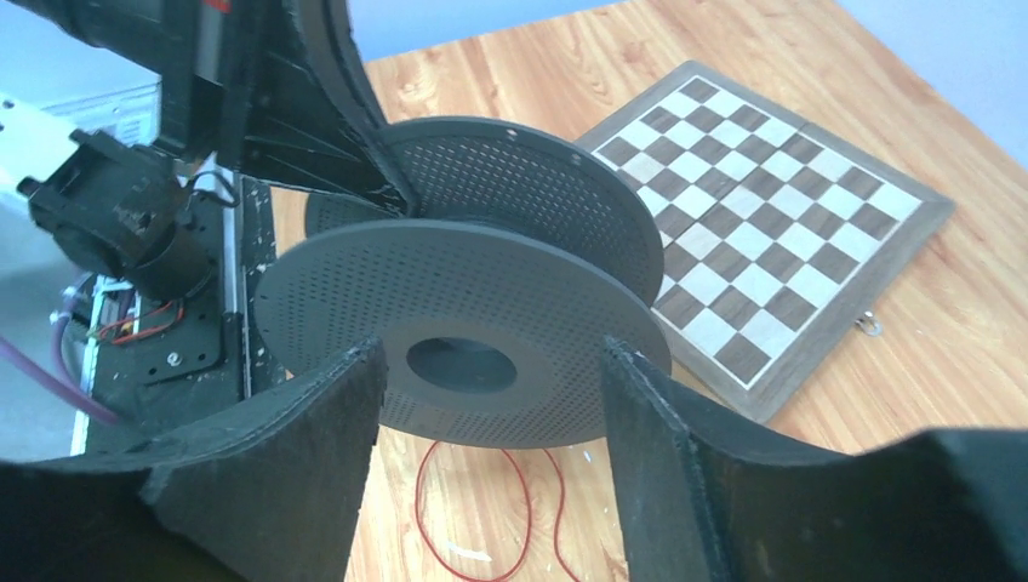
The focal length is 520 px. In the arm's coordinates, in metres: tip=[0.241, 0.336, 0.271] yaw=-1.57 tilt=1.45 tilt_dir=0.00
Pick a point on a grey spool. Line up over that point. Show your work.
Grey spool: at (497, 175)
Where the gripper would land: (514, 511)
Offset right in the picture ≈ 0.000 m
Offset up in the picture ≈ 0.105 m
Picture right, in the arm's axes = (cos(yaw), sin(yaw)) = (cos(-1.57), sin(-1.57)) = (0.001, -1.000)
Picture up, in the arm's axes = (-sin(yaw), cos(yaw)) = (1.000, 0.001)
Move = offset right · picture right + offset up · picture up = 0.000 · (0.001, -1.000) + 0.105 · (1.000, 0.001) = (0.105, 0.000) m
Goal = tip + move = (0.241, 0.336) + (0.105, 0.000) = (0.346, 0.336) m
Distance to move = √(0.105² + 0.000²) = 0.105 m
Lined up before the move (within 0.02 m)? 0.105 ≥ 0.02, so no
